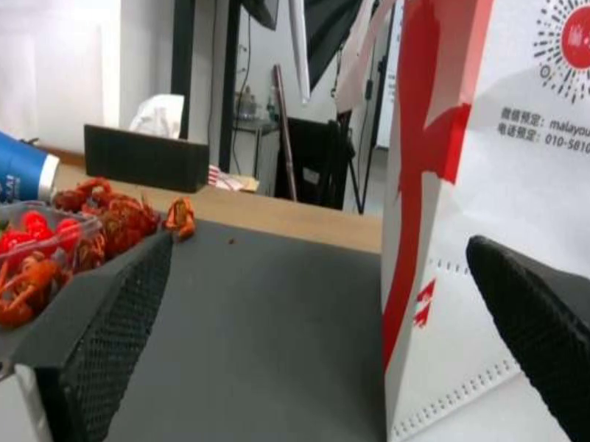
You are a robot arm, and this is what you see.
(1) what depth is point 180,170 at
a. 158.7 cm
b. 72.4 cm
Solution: b
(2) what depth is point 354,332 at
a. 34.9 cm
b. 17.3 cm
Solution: a
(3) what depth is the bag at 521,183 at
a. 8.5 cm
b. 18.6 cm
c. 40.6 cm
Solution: b
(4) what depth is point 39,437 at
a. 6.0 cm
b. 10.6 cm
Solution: a
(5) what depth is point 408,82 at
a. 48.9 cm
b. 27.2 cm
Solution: b
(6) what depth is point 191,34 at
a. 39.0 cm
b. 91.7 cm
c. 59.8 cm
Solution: b
